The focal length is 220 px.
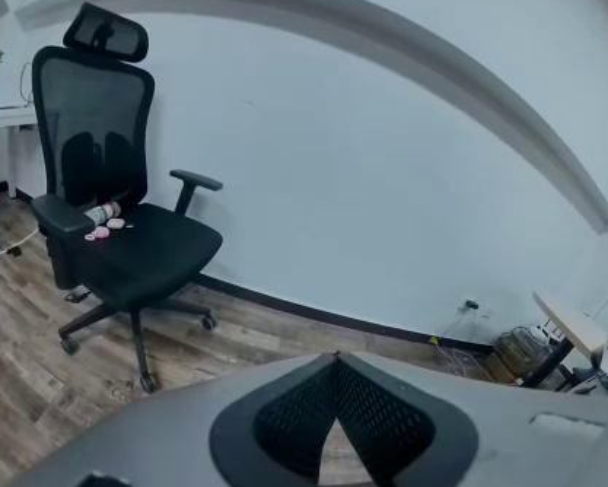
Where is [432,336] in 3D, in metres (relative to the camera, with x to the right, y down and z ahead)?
(0.869, 0.651, 1.294)

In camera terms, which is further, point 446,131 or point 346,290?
point 346,290

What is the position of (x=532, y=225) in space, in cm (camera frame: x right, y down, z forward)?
(136.2, -11.2, 90.5)

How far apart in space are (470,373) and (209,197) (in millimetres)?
1927

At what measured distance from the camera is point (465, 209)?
36.63 inches

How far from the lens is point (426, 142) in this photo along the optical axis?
2.731 feet

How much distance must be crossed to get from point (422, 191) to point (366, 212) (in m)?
0.285

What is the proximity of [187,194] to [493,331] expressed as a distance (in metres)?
2.187

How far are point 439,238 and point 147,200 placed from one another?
1.560 m

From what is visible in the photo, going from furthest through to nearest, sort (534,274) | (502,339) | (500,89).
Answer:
1. (502,339)
2. (534,274)
3. (500,89)

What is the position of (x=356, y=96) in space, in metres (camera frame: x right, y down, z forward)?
(0.202, -0.613, 0.797)

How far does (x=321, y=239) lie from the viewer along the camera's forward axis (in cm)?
107.8

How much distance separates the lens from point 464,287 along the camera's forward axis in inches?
44.11

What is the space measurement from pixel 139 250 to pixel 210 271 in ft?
1.882

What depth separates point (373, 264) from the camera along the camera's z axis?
1108mm

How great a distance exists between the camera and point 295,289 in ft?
3.985

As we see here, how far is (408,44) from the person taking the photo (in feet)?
2.193

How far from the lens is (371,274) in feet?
3.723

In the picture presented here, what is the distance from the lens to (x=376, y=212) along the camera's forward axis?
3.253ft

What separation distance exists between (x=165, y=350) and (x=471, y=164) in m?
1.617

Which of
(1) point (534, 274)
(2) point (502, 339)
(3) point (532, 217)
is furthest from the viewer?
(2) point (502, 339)

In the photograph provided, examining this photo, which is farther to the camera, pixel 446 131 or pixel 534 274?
pixel 534 274

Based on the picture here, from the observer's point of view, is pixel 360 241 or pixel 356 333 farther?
pixel 356 333
